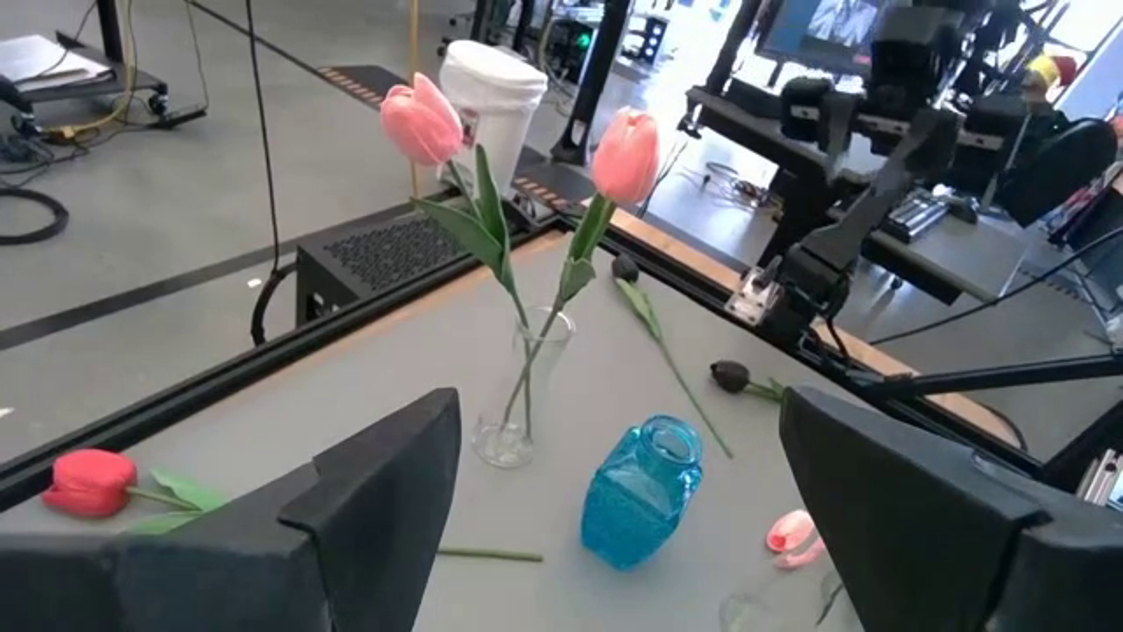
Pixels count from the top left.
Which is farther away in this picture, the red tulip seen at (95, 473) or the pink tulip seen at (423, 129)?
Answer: It would be the red tulip.
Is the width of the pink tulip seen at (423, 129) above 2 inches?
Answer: nope
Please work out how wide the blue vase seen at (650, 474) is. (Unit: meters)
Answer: Maybe 0.064 meters.
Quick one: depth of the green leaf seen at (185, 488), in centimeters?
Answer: Roughly 38.3 centimeters from the viewpoint.
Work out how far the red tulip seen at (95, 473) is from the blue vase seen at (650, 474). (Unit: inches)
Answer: That's roughly 14.2 inches.
